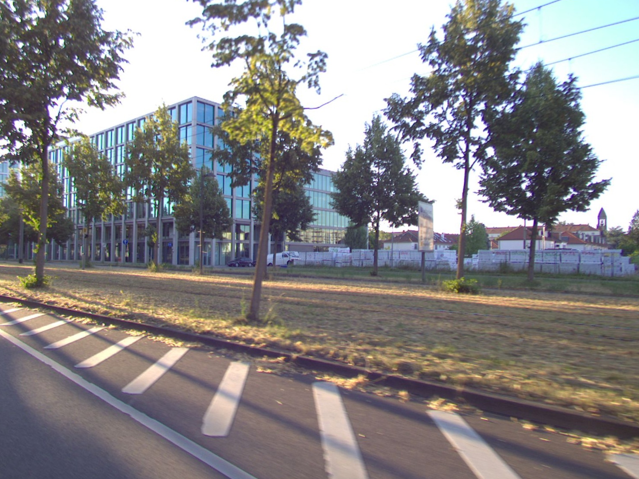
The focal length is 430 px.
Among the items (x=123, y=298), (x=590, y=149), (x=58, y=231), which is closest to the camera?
(x=123, y=298)

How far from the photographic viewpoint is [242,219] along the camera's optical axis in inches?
2774

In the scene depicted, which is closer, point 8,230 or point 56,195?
point 56,195

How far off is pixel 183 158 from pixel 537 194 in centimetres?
2147

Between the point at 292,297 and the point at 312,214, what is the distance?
2549cm

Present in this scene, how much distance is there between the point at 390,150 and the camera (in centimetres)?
3056

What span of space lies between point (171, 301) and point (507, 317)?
8022 millimetres

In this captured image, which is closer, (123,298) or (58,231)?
(123,298)

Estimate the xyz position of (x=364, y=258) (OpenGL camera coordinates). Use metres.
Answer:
(4.72, -2.03, -47.15)

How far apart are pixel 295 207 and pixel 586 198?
1965 cm

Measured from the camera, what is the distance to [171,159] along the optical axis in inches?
1087

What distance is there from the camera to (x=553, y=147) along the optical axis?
82.8 ft

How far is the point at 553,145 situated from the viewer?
81.6 ft

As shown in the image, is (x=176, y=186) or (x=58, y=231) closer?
(x=176, y=186)

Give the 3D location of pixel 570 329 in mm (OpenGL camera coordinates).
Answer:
(4423, -1546, -8133)

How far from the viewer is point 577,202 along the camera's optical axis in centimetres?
2468

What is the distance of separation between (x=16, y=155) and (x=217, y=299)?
7880 mm

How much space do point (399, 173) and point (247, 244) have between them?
46.7 meters

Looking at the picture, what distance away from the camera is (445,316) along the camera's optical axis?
9.41m

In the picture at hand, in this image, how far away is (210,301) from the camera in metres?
11.2

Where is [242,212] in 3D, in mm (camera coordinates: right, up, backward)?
(-12852, 4251, -70332)

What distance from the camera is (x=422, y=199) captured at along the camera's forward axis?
3006 centimetres

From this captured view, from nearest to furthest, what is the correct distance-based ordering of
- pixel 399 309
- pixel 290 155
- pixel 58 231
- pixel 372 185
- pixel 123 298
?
pixel 399 309
pixel 123 298
pixel 290 155
pixel 372 185
pixel 58 231
